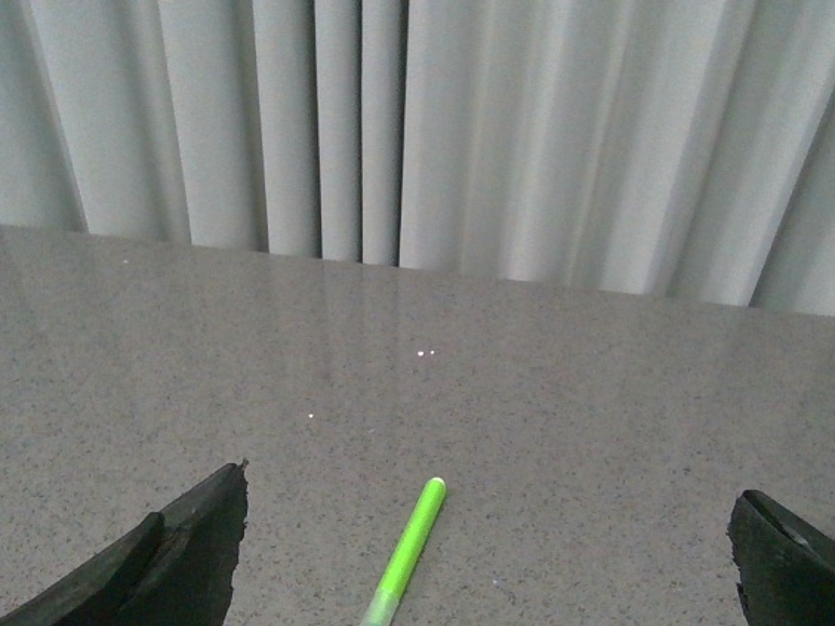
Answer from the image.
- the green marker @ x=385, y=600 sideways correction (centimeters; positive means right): -3.6
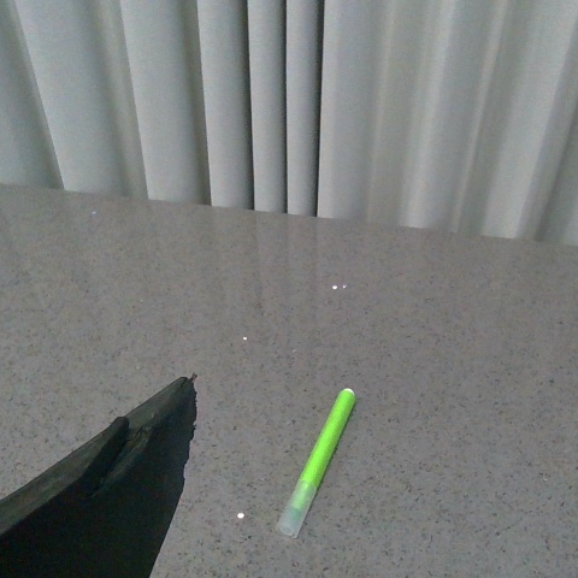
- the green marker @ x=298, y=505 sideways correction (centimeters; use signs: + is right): -4.2
